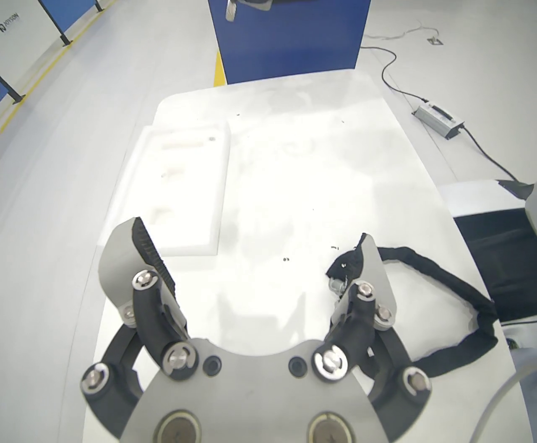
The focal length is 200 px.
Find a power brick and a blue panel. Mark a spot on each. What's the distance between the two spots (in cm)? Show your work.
Power brick: pixel (439, 122), depth ≈ 113.9 cm
Blue panel: pixel (290, 37), depth ≈ 51.8 cm
Difference across the image ≈ 101.8 cm
Depth difference = 113.9 − 51.8 = 62.1 cm
Total distance = √(difference across the image² + depth difference²) = √(101.8² + 62.1²) = 119.2 cm
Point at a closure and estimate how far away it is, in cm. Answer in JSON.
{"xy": [337, 285], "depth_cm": 28.3}
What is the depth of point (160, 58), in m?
1.982
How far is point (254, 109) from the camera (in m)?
0.508
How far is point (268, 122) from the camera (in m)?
0.479
